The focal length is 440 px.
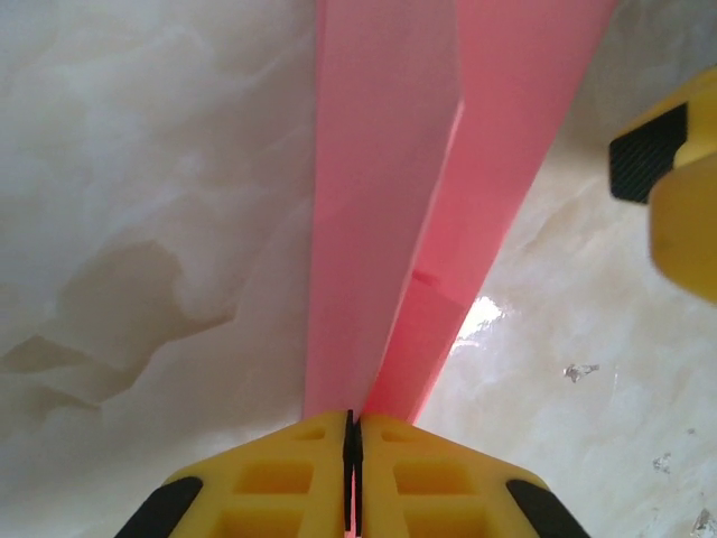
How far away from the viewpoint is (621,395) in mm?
142

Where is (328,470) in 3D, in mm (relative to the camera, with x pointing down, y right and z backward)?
(30, -3, -67)

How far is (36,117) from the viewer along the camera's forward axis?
8.4 cm

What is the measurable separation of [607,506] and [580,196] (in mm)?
106

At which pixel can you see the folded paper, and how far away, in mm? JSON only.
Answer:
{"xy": [382, 203], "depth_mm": 90}

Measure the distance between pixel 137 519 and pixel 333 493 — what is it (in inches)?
0.98

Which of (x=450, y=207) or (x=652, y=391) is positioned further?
(x=652, y=391)

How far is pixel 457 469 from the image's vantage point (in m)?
0.069

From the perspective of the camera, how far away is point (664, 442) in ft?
0.496

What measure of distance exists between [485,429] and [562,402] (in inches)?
1.09

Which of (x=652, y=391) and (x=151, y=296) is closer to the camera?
(x=151, y=296)

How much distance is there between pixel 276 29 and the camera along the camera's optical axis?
0.310 feet

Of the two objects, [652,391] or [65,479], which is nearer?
[65,479]

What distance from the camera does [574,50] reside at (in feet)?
0.383

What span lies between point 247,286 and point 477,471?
62mm

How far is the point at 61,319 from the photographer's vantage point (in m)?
0.091

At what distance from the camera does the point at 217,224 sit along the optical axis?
0.097 m

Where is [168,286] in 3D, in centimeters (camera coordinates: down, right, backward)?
(0.3, -4.0, -9.6)
